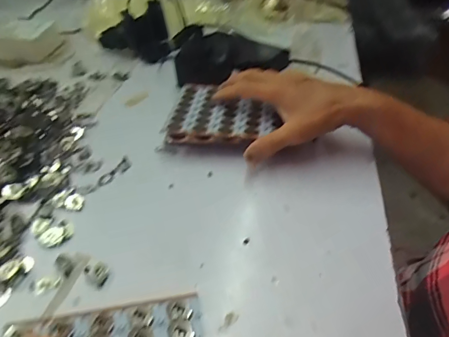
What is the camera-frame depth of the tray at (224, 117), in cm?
46.0
